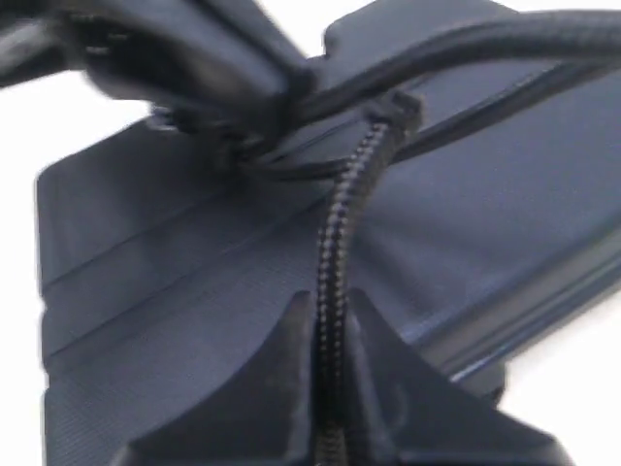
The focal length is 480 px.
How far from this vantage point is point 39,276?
8.28 inches

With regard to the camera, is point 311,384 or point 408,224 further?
point 408,224

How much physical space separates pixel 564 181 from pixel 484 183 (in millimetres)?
26

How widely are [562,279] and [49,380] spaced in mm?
177

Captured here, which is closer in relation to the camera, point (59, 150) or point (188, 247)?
point (188, 247)

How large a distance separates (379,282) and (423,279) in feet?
0.047

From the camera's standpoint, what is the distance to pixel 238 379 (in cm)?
7.6

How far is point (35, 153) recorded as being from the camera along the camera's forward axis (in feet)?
1.361

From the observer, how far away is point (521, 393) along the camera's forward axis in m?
0.183

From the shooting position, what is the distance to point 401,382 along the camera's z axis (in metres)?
0.073

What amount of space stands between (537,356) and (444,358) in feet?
0.210

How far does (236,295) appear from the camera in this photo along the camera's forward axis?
172 millimetres

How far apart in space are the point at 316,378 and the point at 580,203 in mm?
116

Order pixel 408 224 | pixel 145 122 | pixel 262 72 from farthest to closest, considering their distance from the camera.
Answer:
pixel 145 122 > pixel 408 224 > pixel 262 72

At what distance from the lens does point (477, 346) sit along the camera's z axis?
0.502 feet

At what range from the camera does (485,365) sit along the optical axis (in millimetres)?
159

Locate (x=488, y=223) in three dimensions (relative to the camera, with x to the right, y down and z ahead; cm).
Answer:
(6.1, 0.3, 16.4)

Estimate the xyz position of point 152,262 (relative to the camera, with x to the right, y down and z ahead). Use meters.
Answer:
(-0.064, 0.020, 0.195)

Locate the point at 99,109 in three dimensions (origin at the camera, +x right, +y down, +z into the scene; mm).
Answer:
(-190, -95, 437)

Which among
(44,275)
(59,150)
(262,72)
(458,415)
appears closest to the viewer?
(458,415)

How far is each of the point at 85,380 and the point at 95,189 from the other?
11.0 cm

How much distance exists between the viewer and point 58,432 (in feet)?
0.505

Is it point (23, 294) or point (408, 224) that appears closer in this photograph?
point (408, 224)
